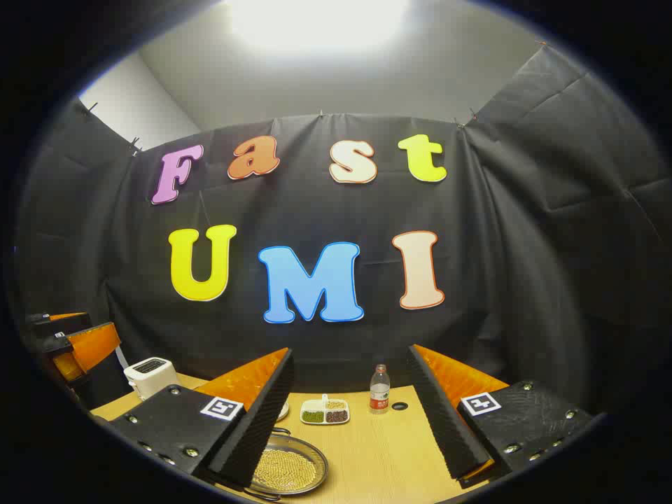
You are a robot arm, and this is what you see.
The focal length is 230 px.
Guess how far the white divided tray at (325, 411) is from the lens. Tell me briefly.

Close to 0.558 meters.

Along the viewing direction, how far away is pixel (360, 134)? Tell me briefly.

Maybe 0.825 meters.

Where along the depth axis is pixel (328, 198), counting from the camera? Answer in a sentence.

It's 0.775 meters away.

Work out how far pixel (267, 137) is from the camera's viewpoint. Answer in a sentence.

It's roughly 0.811 meters from the lens.

How far does the camera sit from pixel (194, 306)? Answer in a sentence.

I'd say 0.715 meters.

How much distance separates the camera from pixel (184, 322)? Tell me briefly.

Somewhere near 0.702 meters.

